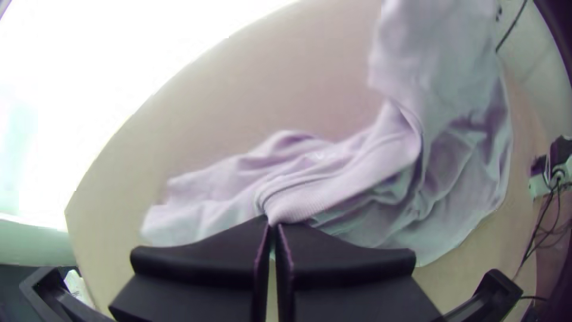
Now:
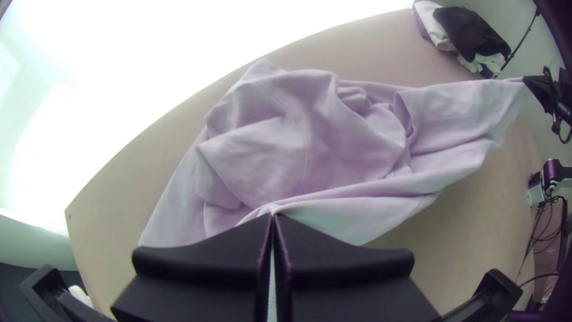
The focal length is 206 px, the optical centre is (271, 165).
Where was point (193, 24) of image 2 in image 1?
[144, 37]
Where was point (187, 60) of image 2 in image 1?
[146, 69]
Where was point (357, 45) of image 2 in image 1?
[291, 23]
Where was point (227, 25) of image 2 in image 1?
[176, 30]
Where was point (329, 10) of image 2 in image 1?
out of view
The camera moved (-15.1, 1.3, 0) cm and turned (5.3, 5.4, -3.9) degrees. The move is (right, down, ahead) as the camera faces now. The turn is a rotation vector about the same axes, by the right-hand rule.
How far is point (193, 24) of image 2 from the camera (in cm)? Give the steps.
In image 1: (144, 37)
Lens distortion: too large to triangulate
Depth ~ 35.7 cm
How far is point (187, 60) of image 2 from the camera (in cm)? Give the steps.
In image 1: (146, 69)
Lens distortion: too large to triangulate
Depth ~ 41.4 cm
